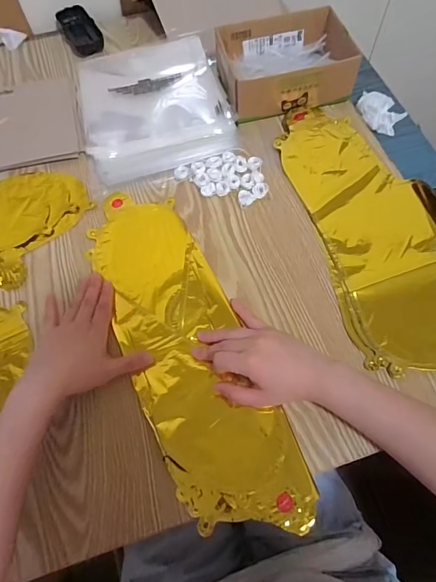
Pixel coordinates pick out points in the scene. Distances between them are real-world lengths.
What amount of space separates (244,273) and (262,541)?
35.2 cm

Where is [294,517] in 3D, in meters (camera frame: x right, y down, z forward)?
(0.071, 0.209, 0.348)

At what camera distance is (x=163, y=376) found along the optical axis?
0.416 m

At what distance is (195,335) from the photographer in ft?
1.432

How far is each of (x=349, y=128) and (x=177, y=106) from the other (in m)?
0.256

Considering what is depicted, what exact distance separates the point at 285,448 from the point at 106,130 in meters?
0.486

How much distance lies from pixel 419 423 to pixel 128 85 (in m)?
0.605

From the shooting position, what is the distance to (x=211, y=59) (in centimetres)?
62.6

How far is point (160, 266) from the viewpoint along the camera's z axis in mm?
470

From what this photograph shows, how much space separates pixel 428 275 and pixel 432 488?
0.742 feet

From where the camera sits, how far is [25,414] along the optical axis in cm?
34.7

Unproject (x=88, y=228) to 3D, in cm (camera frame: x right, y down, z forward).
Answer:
(-17.0, -8.1, 49.6)

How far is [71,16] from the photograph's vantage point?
66.6cm

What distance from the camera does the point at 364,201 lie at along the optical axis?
0.508m

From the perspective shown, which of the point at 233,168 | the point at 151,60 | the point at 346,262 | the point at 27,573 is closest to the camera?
the point at 27,573

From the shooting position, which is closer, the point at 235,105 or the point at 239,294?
the point at 239,294

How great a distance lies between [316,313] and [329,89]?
344mm

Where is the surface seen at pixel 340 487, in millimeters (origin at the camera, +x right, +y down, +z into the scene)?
(168, 268, 517)

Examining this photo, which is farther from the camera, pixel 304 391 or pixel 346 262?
pixel 346 262

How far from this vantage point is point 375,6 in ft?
2.792

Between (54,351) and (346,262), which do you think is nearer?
(54,351)

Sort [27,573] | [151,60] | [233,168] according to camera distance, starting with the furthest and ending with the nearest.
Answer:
[151,60], [233,168], [27,573]

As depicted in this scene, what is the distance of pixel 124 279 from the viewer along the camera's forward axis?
46.5 cm
